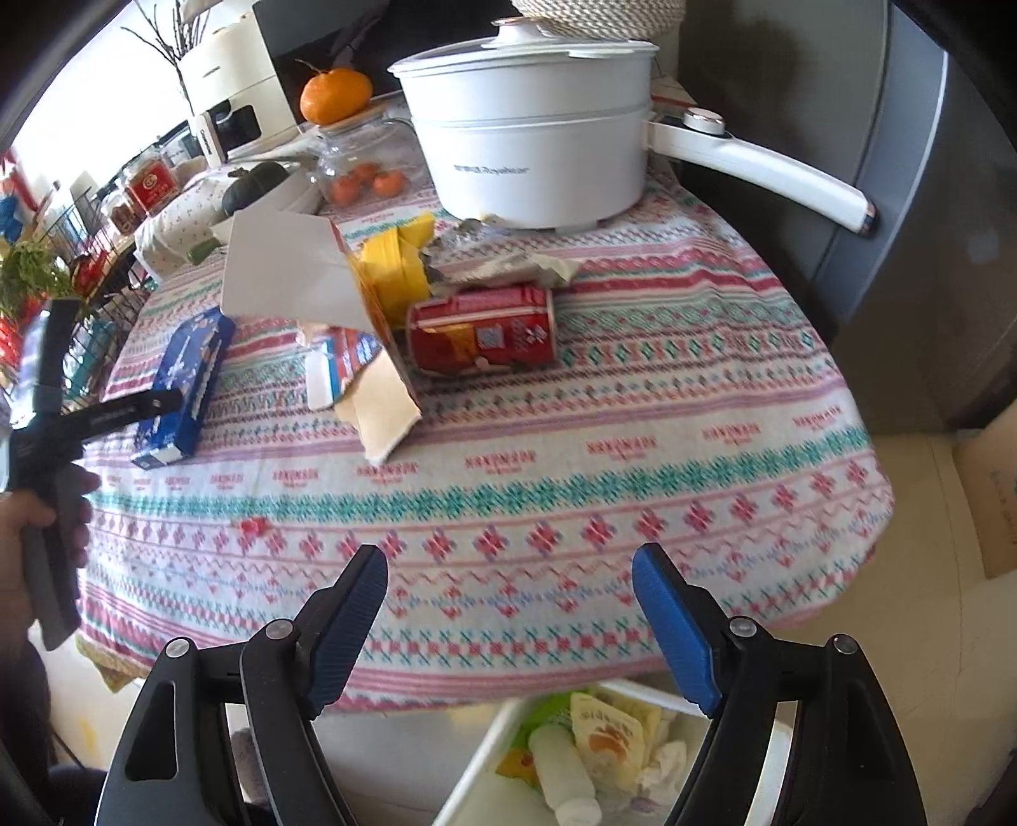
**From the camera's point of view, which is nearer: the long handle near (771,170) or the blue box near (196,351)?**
The long handle, it seems.

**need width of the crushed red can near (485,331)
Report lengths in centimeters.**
Best guess: 4.9 cm.

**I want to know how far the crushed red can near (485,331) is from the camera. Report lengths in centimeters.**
21.2 cm.

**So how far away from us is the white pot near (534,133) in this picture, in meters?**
That's 0.214 m.

